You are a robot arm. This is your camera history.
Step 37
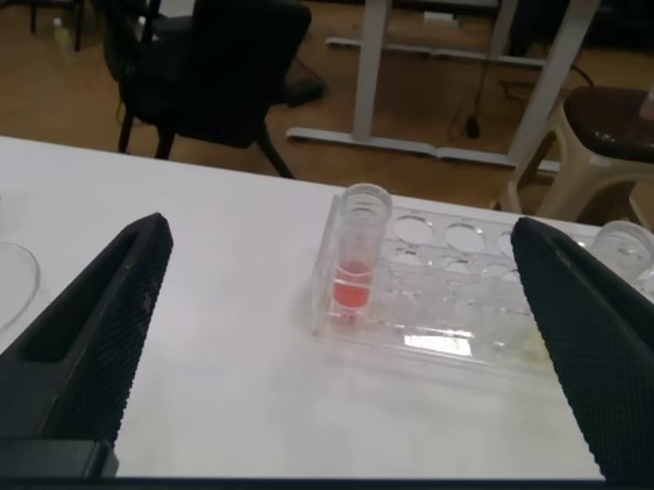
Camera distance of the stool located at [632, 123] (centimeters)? approximately 105 centimeters
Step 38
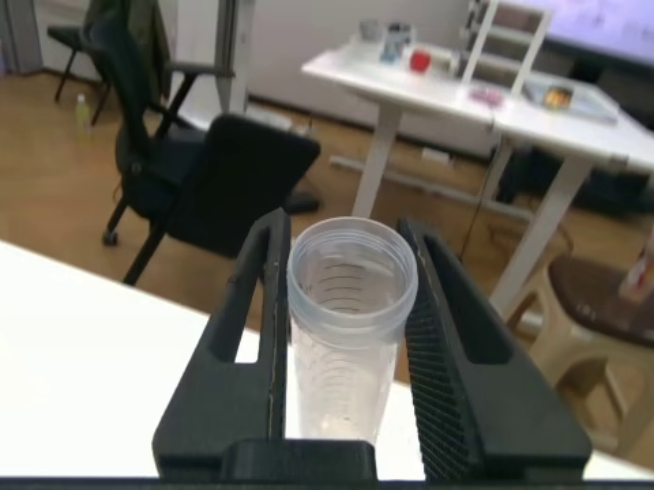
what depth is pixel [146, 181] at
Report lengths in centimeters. approximately 99 centimeters
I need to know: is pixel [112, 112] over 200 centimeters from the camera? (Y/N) Y
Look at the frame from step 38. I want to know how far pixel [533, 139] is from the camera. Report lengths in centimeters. approximately 127 centimeters
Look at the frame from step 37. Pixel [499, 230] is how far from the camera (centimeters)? approximately 33 centimeters
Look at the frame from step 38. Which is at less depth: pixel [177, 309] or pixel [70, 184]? pixel [177, 309]
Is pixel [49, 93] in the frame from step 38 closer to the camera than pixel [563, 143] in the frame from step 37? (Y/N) N
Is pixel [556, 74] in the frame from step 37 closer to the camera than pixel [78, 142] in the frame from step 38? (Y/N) Y
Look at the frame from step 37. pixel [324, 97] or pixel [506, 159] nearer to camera pixel [506, 159]
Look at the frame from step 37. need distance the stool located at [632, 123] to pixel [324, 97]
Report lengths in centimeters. approximately 128 centimeters
